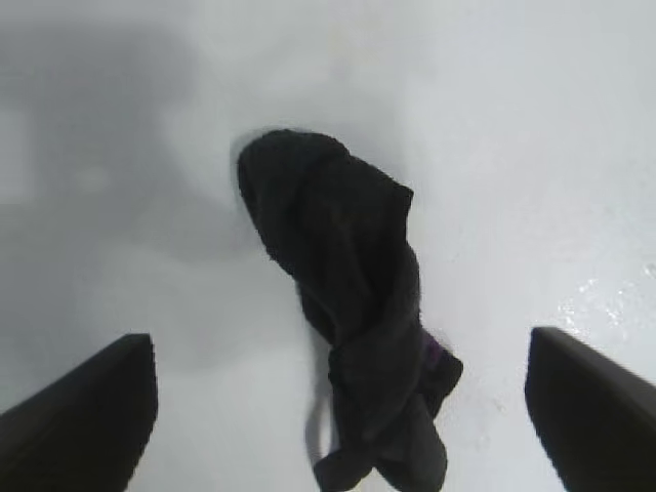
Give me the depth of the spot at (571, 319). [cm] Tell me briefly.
Measured from the camera, the spot at (571, 319) is 20.3 centimeters away.
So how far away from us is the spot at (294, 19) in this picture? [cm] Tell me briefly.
The spot at (294, 19) lies at roughly 19.8 centimeters from the camera.
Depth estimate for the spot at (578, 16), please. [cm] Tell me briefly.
The camera is separated from the spot at (578, 16) by 20.1 centimeters.
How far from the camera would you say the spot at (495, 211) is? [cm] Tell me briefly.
In camera coordinates, the spot at (495, 211) has a depth of 20.3 centimeters.
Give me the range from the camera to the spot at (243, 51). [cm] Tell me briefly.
The spot at (243, 51) lies at roughly 19.9 centimeters from the camera.
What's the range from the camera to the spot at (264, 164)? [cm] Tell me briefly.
Relative to the camera, the spot at (264, 164) sits at a depth of 17.9 centimeters.
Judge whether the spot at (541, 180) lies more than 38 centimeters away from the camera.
No
